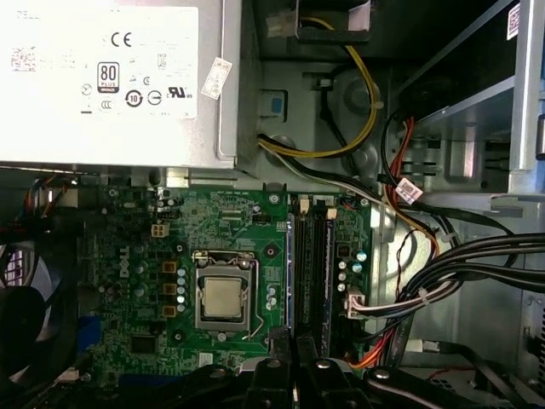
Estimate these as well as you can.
Checking: how far is the surface at x=333, y=393 from the surface at x=60, y=57?
153 millimeters.
Where in the image do you see the processor socket, and how far from the camera (in millimeters)?
x=223, y=300, 273 millimeters
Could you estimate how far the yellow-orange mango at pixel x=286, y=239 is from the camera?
Not in frame.
